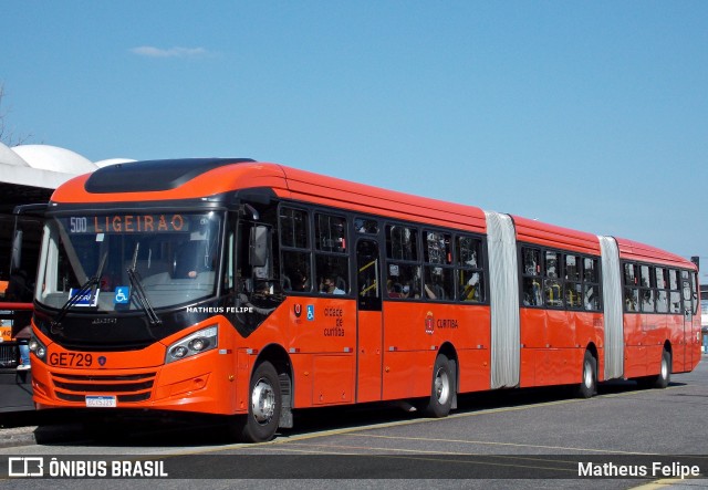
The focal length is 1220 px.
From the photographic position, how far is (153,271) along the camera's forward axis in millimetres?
13172

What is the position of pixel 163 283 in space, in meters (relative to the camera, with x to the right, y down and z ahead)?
(-2.06, 0.42, 13.12)

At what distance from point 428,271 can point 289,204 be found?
14.7ft

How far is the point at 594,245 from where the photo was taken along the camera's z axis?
1025 inches

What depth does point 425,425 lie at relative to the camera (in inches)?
672

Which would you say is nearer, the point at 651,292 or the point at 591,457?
the point at 591,457

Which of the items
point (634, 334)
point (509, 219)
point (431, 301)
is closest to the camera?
point (431, 301)

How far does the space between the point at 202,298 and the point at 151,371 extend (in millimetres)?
944

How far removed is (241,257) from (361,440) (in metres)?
2.64

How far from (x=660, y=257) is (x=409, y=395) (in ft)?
45.9

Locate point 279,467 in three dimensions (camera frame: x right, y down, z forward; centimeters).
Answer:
(-69, 206, 1126)

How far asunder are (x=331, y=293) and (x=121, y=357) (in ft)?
11.8

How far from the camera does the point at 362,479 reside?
10.5 metres

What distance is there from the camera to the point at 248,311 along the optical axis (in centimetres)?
1360

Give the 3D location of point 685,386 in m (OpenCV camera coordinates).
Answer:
(8.07, 3.45, 29.62)

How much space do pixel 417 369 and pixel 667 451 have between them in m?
5.45

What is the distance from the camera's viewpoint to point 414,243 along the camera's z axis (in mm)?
18375

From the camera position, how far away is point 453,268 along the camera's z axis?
19.7m

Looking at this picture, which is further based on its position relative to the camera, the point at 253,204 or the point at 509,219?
the point at 509,219

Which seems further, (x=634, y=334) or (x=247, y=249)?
(x=634, y=334)

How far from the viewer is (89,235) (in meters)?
13.6

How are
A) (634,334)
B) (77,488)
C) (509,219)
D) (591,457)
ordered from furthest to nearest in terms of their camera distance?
(634,334)
(509,219)
(591,457)
(77,488)

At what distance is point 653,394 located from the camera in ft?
85.3
